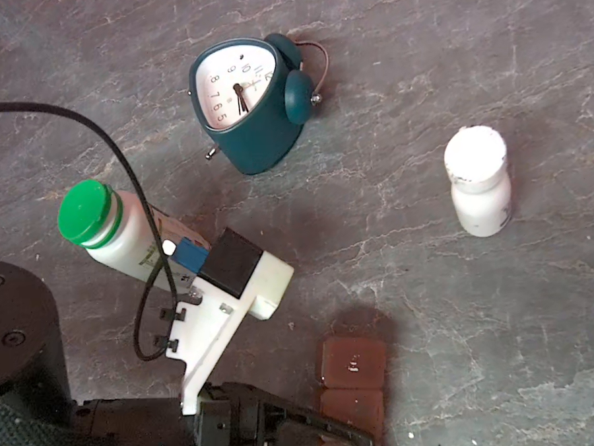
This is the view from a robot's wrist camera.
[request] Could a parallel gripper set to 0.2 m close around the blue-green clock?
[reply] Yes
[request] Does the small white bottle near 474,149 fit in 0.05 m of space side to side?
[reply] Yes
[request] Of the two, the small white bottle near 474,149 and the blue-green clock, which one is farther back?
[reply] It would be the blue-green clock.
